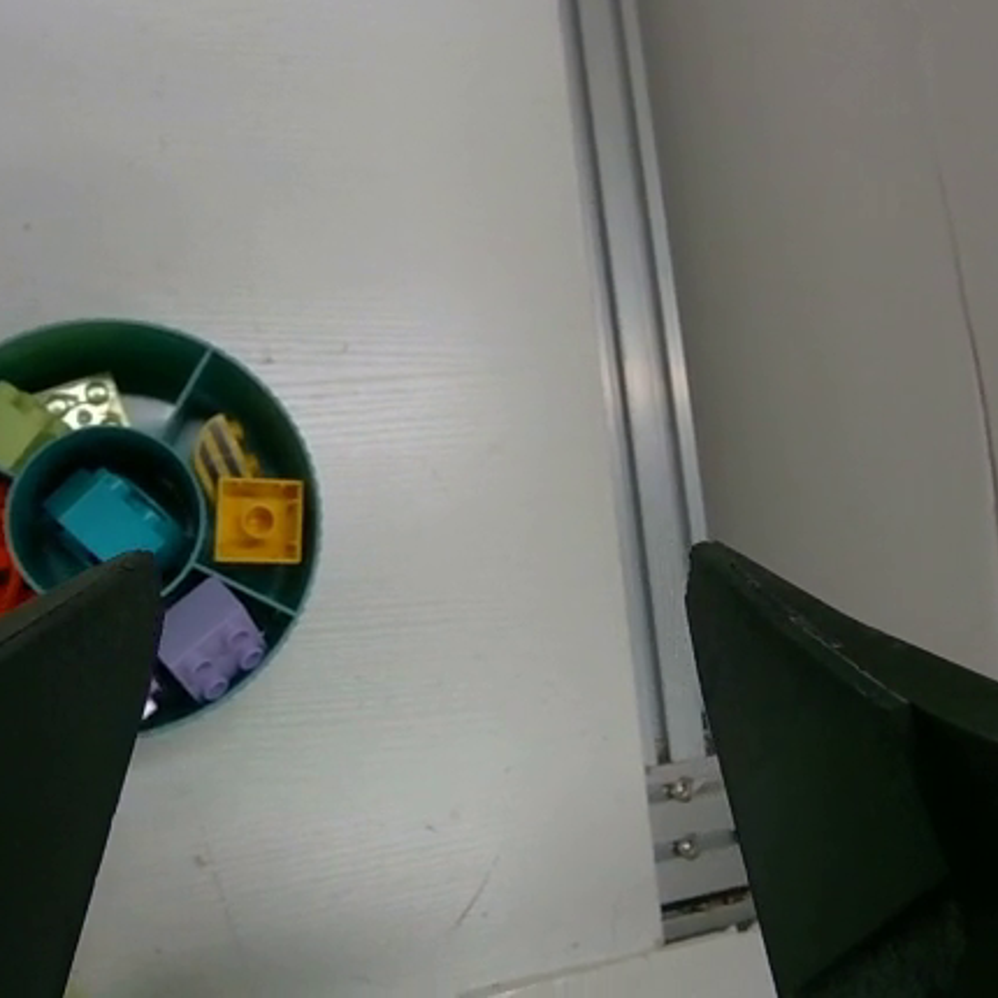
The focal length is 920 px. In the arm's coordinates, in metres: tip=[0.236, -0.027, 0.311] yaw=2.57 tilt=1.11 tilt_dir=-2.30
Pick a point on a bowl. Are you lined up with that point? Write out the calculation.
Bowl: at (98, 349)
Going straight down, the gripper lands at: (277, 613)
Offset right in the image ≈ -0.069 m
Offset up in the image ≈ 0.100 m
Image right, in the arm's axes = (cos(yaw), sin(yaw)) = (cos(2.57), sin(2.57)) = (-0.841, 0.541)
Image up, in the arm's axes = (-sin(yaw), cos(yaw)) = (-0.541, -0.841)
Move = offset right × image right + offset up × image up = -0.069 × (-0.841, 0.541) + 0.100 × (-0.541, -0.841) = (0.004, -0.121) m
Target = tip + move = (0.236, -0.027) + (0.004, -0.121) = (0.240, -0.148) m
Length of the move = √(0.004² + (-0.121)²) = 0.121 m
Lined up (within 0.02 m)? 0.121 ≥ 0.02, so no
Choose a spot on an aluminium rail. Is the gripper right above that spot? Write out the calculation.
Aluminium rail: at (627, 349)
Going straight down, the gripper lands at: (277, 613)
Offset right in the image ≈ 0.205 m
Offset up in the image ≈ 0.152 m
Image right, in the arm's axes = (cos(yaw), sin(yaw)) = (cos(2.57), sin(2.57)) = (-0.841, 0.541)
Image up, in the arm's axes = (-sin(yaw), cos(yaw)) = (-0.541, -0.841)
Move = offset right × image right + offset up × image up = 0.205 × (-0.841, 0.541) + 0.152 × (-0.541, -0.841) = (-0.255, -0.017) m
Target = tip + move = (0.236, -0.027) + (-0.255, -0.017) = (-0.019, -0.044) m
Length of the move = √((-0.255)² + (-0.017)²) = 0.256 m
Lined up (within 0.02 m)? 0.256 ≥ 0.02, so no
